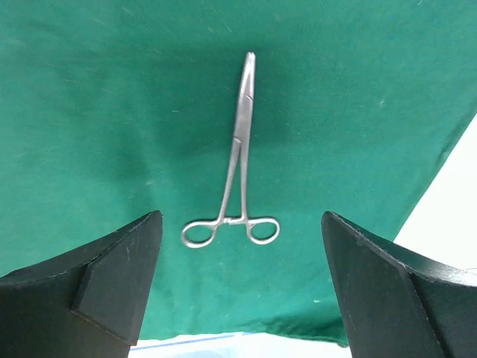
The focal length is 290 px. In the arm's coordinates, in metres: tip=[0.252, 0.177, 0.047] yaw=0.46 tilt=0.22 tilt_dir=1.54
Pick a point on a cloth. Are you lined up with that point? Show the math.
Cloth: pixel (118, 89)
Spot straight below the gripper: (236, 178)
Offset right in the picture: about -0.053 m
Offset up in the picture: about 0.057 m
Picture right, in the arm's axes = (cos(yaw), sin(yaw)) = (cos(0.46), sin(0.46)) = (0.896, 0.444)
Picture up, in the arm's axes = (-sin(yaw), cos(yaw)) = (-0.444, 0.896)
Move = offset right * picture right + offset up * picture up = -0.053 * (0.896, 0.444) + 0.057 * (-0.444, 0.896) = (-0.073, 0.028) m
Goal = tip + move = (0.252, 0.177) + (-0.073, 0.028) = (0.179, 0.205) m
Length of the move = sqrt((-0.073)^2 + 0.028^2) = 0.078 m
Lined up (within 0.02 m)? 0.078 >= 0.02, so no
